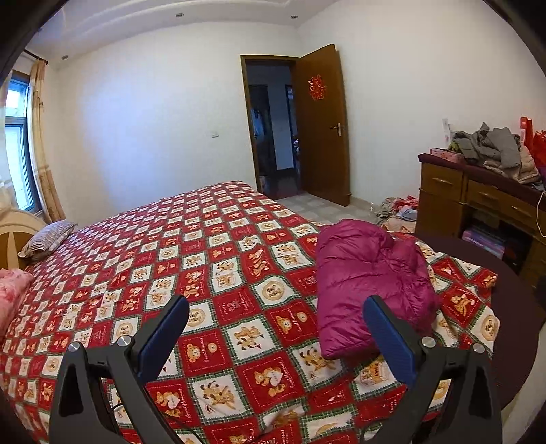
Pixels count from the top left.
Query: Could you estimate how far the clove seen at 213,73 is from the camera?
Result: no clove in view
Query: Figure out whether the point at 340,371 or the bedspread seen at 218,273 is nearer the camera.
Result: the point at 340,371
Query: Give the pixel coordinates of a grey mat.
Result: not in frame
